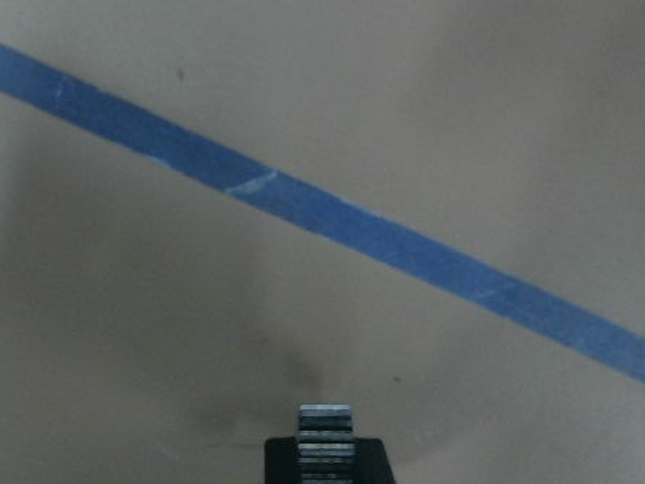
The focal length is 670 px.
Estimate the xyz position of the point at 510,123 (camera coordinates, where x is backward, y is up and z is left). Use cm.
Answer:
(-15.2, 2.7, -4.2)

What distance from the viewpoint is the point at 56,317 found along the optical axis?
0.525 ft

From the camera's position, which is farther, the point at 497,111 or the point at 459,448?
the point at 459,448

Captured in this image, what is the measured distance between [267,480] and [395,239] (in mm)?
61

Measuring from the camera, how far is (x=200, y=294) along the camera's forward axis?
0.16 m

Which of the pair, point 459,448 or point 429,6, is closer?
point 429,6

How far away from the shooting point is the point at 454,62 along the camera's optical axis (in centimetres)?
14.9

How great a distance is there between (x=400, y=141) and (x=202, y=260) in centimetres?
5.4

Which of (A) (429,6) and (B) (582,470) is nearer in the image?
(A) (429,6)

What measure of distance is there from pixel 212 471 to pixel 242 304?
4.7cm

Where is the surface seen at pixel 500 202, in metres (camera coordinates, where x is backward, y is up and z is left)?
(-0.157, 0.009, -0.041)

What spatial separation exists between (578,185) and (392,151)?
0.04m

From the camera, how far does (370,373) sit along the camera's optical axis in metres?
0.17

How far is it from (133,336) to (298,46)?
0.261 feet

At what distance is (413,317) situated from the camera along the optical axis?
163mm

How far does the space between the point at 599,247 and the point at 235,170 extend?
0.283 ft

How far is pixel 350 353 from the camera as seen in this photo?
165mm

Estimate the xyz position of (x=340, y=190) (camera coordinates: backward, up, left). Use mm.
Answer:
(-155, 12, -4)

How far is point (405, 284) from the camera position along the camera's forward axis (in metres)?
0.16

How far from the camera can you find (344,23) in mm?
146

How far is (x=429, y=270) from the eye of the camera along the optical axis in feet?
0.53
